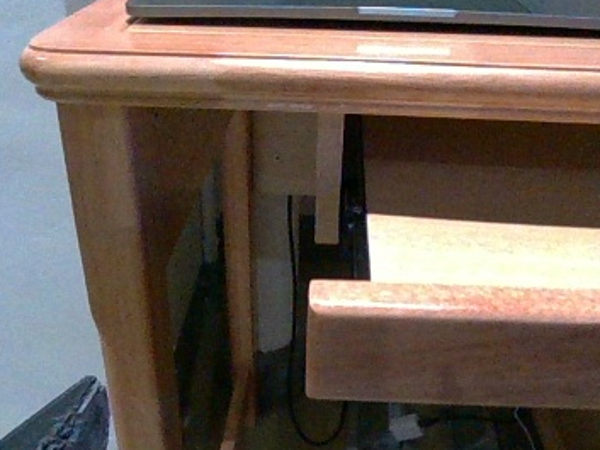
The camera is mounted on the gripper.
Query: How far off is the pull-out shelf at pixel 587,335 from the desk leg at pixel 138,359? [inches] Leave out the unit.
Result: 10.8
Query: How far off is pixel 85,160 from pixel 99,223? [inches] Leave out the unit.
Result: 1.5
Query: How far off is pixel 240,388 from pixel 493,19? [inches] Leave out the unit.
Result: 30.2
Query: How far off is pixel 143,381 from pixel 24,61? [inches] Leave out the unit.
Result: 8.1
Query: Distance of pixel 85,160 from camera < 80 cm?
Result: Yes.
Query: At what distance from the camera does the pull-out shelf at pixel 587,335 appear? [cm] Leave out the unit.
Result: 23.4
